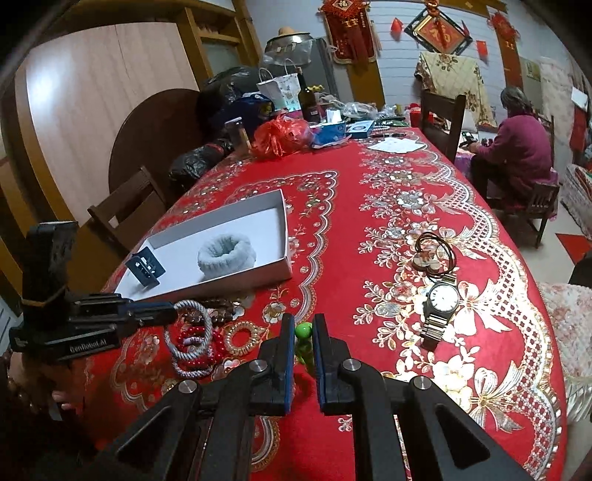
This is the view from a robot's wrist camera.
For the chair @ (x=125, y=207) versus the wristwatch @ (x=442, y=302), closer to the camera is the wristwatch.
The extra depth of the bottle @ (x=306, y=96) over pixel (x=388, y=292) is 579 mm.
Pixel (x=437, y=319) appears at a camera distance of 183 mm.
